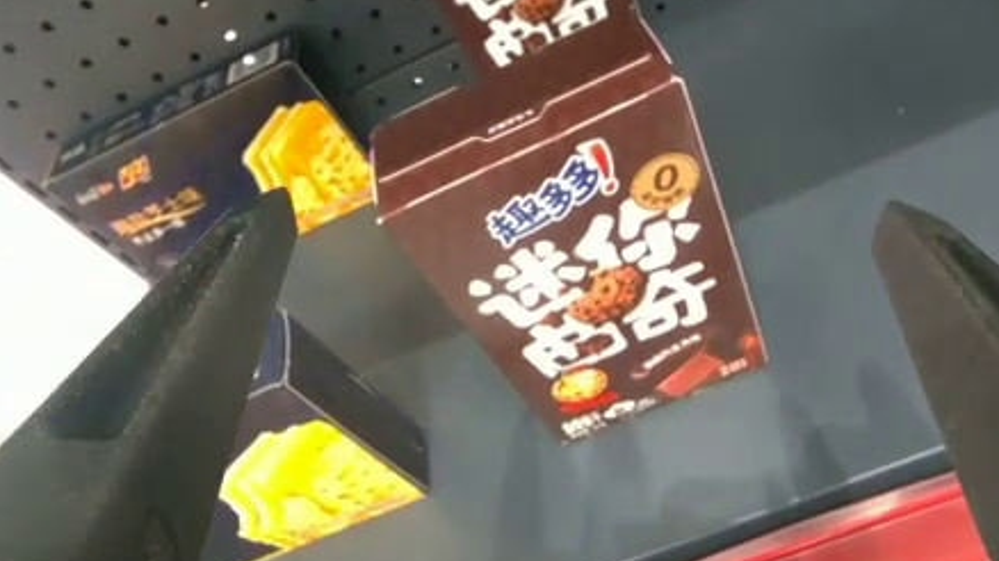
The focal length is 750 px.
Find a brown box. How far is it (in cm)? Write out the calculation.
Position in the image: (548, 190)
Endpoints: (443, 294), (713, 181)
Size in pixels = √((713 - 443)² + (294 - 181)²) = 293 px
Actual size ≈ 8.7 cm
Distance = focal length · actual size / size in pixels = 750 · 8.7 / 293 = 22.3 cm
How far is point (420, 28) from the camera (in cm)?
43.2
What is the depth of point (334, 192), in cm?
45.2
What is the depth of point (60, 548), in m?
0.067
